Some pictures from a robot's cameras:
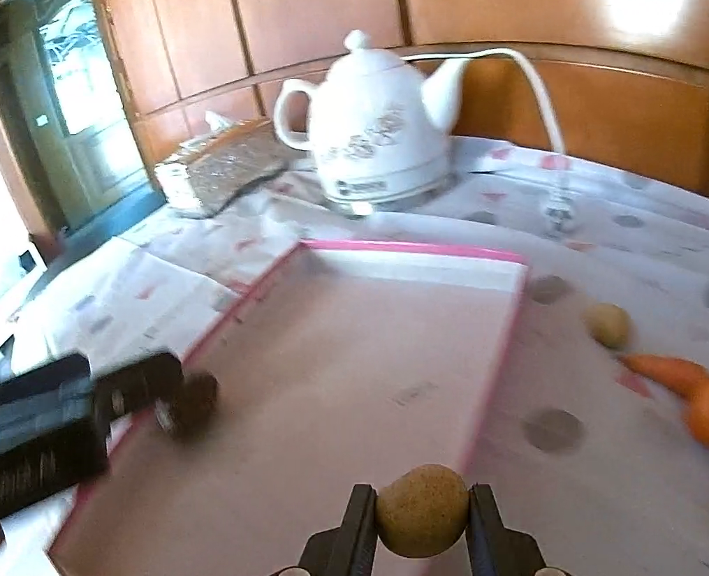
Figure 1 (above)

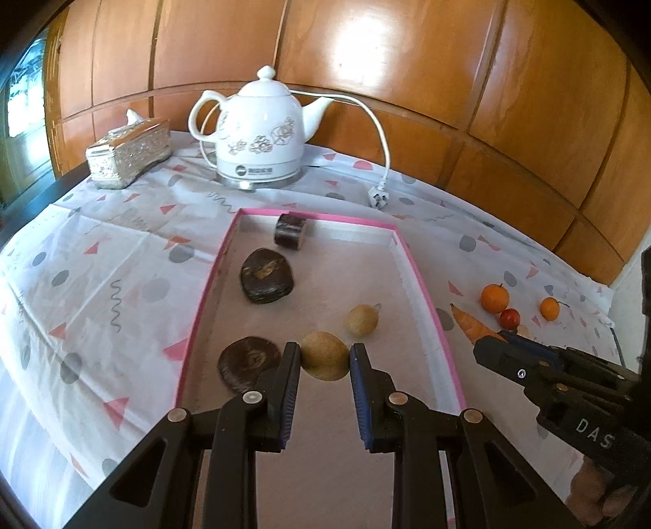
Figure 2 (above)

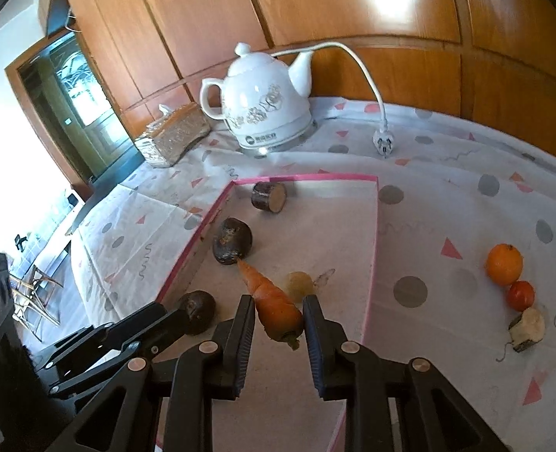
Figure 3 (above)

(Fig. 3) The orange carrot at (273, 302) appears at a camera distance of 11.0cm.
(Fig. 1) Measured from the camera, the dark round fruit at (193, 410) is 23.2cm away.
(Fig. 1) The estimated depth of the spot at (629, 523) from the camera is 13.8cm.
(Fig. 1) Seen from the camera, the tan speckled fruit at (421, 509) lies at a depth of 9.5cm.
